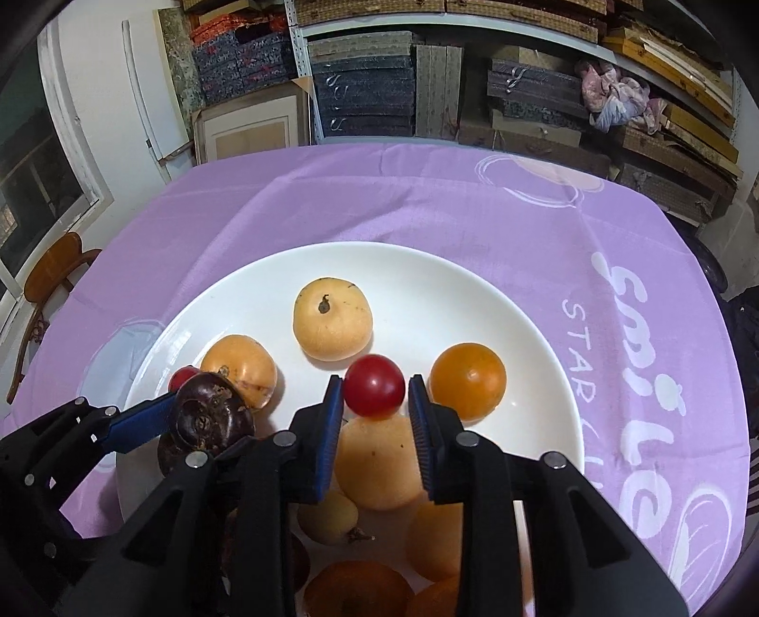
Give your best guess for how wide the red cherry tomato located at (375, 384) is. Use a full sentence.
To fit around the red cherry tomato located at (375, 384), the fingers should spread 2.5 cm.

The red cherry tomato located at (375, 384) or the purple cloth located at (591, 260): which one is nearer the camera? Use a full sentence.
Of the red cherry tomato located at (375, 384) and the purple cloth located at (591, 260), the lower depth value goes to the red cherry tomato.

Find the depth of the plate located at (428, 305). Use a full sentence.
The distance from the camera to the plate located at (428, 305) is 17.8 cm.

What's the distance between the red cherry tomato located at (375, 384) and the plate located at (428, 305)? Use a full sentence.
From the red cherry tomato located at (375, 384) to the plate located at (428, 305) it is 8.2 cm.

